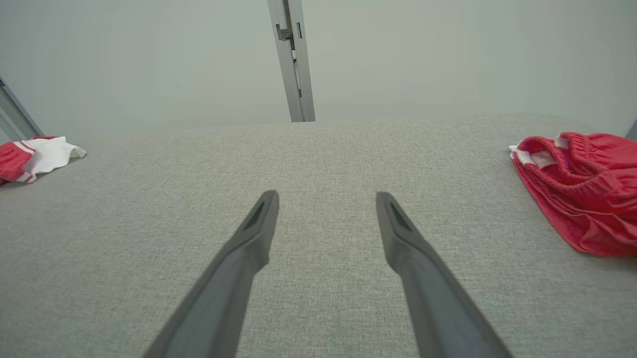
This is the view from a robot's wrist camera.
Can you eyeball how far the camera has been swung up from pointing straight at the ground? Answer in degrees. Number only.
51
